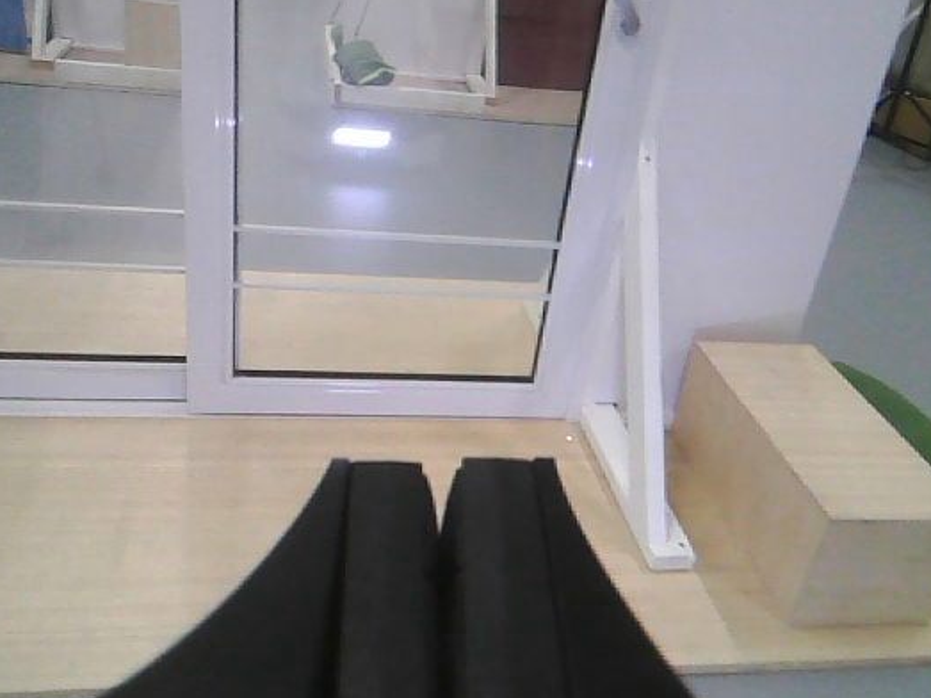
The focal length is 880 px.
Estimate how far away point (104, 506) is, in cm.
137.9
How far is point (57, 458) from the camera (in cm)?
146.7
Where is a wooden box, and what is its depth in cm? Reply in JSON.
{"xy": [855, 535], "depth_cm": 126.2}
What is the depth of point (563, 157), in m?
1.52
